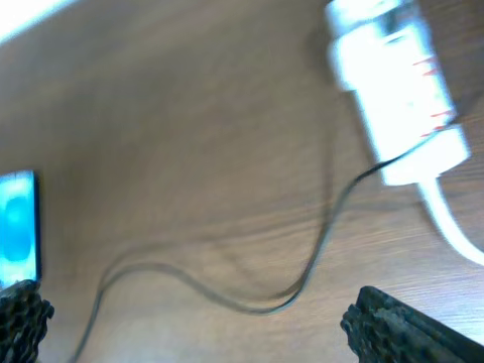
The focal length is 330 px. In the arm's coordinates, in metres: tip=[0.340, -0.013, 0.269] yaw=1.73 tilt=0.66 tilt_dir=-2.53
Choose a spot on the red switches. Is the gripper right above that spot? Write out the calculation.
Red switches: at (431, 70)
Going straight down, the gripper lands at: (283, 249)
Gap right in the picture ≈ 0.145 m
Gap up in the picture ≈ 0.173 m
Picture right, in the arm's axes = (cos(yaw), sin(yaw)) = (cos(1.73), sin(1.73)) = (-0.159, 0.987)
Picture up, in the arm's axes = (-sin(yaw), cos(yaw)) = (-0.987, -0.159)
Move = gap right × picture right + gap up × picture up = 0.145 × (-0.159, 0.987) + 0.173 × (-0.987, -0.159) = (-0.194, 0.116) m
Target = tip + move = (0.340, -0.013) + (-0.194, 0.116) = (0.146, 0.103) m
Distance to move = √((-0.194)² + 0.116²) = 0.226 m
Lined up (within 0.02 m)? 0.226 ≥ 0.02, so no
